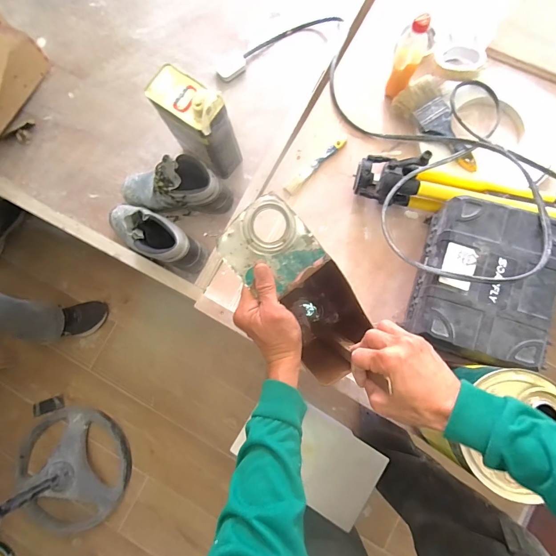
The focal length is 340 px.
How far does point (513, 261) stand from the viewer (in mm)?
556

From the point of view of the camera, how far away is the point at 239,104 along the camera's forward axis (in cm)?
97.5

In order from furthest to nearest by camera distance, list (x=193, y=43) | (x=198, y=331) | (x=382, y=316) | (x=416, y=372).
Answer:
1. (x=198, y=331)
2. (x=193, y=43)
3. (x=382, y=316)
4. (x=416, y=372)

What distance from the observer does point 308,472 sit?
855 millimetres

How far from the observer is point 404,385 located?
1.084 ft

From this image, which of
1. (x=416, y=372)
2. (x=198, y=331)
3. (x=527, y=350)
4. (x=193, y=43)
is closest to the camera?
(x=416, y=372)

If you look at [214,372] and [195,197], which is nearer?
[195,197]

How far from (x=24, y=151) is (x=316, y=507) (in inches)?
50.51

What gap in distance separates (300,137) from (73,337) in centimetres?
107.4

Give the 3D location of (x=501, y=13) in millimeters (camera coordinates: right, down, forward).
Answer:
(481, -569, 726)

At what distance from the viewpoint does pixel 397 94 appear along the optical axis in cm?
71.1

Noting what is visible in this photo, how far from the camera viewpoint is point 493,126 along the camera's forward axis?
0.712 meters

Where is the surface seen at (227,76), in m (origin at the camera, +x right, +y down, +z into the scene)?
(-0.147, -0.582, 0.977)

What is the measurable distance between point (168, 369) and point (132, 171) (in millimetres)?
691

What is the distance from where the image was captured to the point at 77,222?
36.27 inches

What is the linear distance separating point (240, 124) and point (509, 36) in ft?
2.151

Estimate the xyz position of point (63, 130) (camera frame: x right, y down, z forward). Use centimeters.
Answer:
(-64.3, -44.1, 101.4)

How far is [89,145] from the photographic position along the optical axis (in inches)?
39.43

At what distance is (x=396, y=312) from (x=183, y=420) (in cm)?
89.6

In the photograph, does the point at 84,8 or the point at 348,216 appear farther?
the point at 84,8

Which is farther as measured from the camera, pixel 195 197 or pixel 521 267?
pixel 195 197

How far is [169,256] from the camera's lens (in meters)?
0.791

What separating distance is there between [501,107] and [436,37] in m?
0.213
